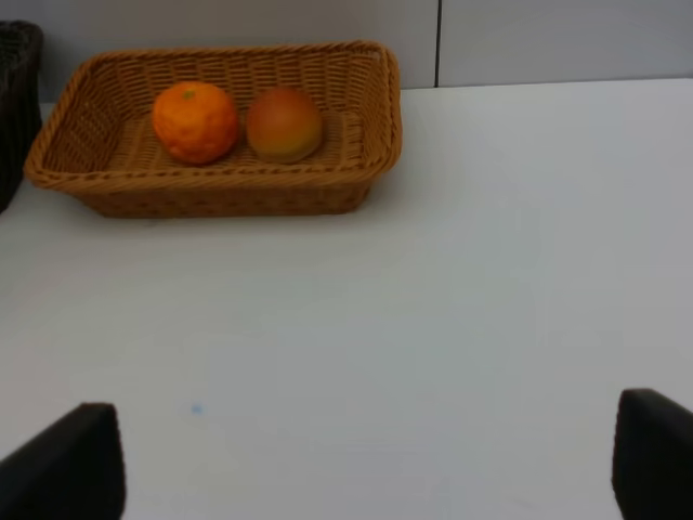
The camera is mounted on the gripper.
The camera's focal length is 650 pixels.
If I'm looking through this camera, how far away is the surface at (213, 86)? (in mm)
590 millimeters
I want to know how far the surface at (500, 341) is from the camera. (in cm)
46.1 centimeters
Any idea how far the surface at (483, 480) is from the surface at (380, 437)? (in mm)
67 millimeters
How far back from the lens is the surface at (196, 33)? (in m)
0.643 meters
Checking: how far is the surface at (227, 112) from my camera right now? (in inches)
22.9 inches
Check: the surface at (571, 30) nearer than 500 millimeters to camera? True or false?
false
